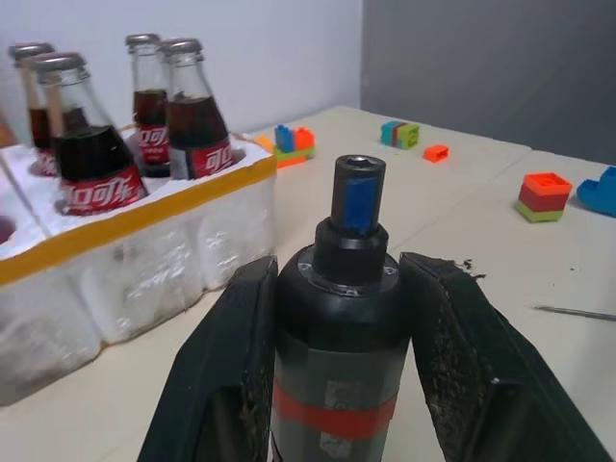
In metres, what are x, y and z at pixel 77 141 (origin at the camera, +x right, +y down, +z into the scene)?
(-0.139, -0.055, 0.226)

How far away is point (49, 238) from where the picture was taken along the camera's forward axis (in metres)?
0.207

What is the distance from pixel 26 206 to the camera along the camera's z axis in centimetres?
24.6

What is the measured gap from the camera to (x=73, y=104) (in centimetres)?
22.2

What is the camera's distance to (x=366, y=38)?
2.649ft

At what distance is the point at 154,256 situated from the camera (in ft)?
0.838

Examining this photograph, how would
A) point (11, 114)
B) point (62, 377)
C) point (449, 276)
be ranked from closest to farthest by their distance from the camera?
point (449, 276) < point (62, 377) < point (11, 114)

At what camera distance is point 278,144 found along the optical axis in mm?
548

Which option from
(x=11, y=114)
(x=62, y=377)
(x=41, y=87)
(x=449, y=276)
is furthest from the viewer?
(x=11, y=114)

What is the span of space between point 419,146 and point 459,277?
54.3 cm

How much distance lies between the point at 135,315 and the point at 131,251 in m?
0.052

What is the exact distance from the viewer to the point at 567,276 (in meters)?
0.311

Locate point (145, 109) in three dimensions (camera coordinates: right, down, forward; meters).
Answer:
(-0.139, -0.106, 0.321)

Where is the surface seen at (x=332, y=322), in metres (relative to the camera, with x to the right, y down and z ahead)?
(0.005, 0.019, 0.079)

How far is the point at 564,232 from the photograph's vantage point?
0.367 metres

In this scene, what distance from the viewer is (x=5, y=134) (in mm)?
380

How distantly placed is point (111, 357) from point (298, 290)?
23.7 centimetres

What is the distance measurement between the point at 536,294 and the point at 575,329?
3.9 centimetres

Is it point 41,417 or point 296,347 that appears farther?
point 41,417

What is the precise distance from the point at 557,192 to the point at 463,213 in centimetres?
8.8

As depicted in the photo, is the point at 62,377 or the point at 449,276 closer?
the point at 449,276

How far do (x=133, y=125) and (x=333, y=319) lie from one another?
34.9 centimetres

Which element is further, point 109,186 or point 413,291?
point 109,186
